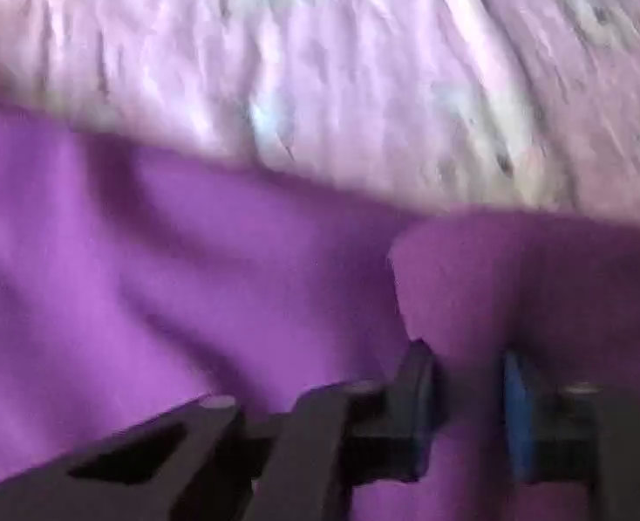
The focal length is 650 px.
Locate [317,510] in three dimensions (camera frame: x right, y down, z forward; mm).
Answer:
(-1, 28, 70)

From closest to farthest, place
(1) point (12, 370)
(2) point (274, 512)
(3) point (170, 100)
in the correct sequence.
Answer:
(2) point (274, 512), (1) point (12, 370), (3) point (170, 100)

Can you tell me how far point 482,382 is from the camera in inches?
5.55

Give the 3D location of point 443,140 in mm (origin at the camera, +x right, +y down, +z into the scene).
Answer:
(42, -41, 221)

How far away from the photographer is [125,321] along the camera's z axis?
0.585 ft

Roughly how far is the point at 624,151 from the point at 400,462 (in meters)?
0.191

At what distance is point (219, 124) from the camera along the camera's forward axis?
0.696ft

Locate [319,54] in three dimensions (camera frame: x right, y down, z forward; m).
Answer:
(-0.002, -0.074, 0.232)

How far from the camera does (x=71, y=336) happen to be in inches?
6.90

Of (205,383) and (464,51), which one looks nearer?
(205,383)

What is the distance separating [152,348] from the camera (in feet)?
0.574

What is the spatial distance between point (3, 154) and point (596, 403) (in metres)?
0.187

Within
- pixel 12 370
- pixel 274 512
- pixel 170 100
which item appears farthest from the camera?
pixel 170 100

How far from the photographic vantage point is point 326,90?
22.5cm

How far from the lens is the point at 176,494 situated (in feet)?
0.239

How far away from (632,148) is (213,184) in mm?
163

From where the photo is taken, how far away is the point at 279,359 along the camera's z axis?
17.6cm

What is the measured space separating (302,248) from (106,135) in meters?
0.076

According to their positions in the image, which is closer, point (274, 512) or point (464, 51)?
point (274, 512)

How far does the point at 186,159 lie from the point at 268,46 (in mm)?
58

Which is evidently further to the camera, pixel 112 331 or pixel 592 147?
pixel 592 147

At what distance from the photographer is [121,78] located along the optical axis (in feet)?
0.708

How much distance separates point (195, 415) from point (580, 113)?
20.9cm
